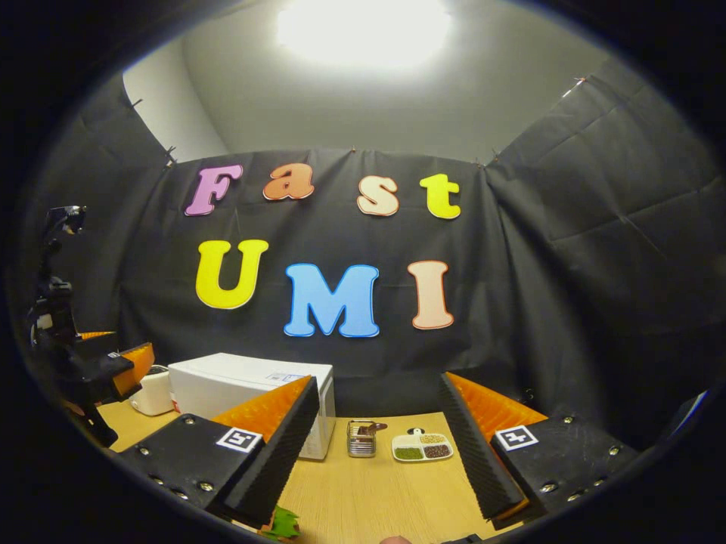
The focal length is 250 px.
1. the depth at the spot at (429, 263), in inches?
37.5 inches
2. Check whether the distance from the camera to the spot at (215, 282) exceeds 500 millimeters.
Yes
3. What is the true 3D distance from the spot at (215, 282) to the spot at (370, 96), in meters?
2.117 meters
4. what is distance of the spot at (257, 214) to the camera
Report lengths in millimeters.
954 millimeters
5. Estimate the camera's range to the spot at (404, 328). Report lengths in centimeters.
87.0 centimeters
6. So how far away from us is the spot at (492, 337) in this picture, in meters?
0.841 meters
